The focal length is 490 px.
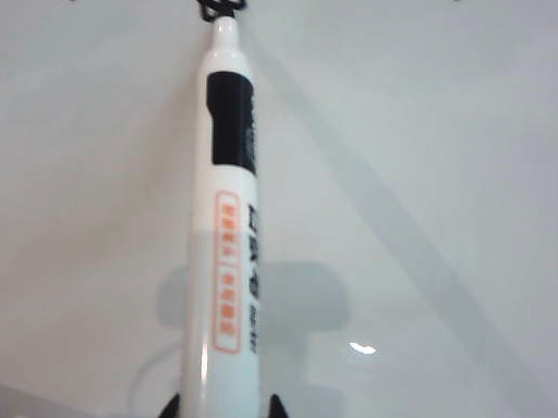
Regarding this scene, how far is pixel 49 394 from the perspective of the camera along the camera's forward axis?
329 mm

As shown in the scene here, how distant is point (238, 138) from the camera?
12.3 centimetres

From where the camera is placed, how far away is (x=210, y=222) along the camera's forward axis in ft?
0.355

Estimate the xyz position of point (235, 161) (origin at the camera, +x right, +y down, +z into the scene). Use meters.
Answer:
(-0.010, -0.011, 0.119)

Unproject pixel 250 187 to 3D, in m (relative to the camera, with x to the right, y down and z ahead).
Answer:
(-0.007, -0.005, 0.117)

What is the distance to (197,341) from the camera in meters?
0.095

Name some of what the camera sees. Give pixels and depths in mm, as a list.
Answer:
- white marker pen (226, 260): 104 mm

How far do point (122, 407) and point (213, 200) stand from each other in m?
0.250

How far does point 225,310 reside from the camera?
99 millimetres

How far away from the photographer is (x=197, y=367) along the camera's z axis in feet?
0.303

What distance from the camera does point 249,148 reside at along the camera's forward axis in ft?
0.403

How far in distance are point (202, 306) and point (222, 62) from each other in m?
0.072

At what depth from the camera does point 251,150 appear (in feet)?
0.406

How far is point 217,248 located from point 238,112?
4.0 centimetres
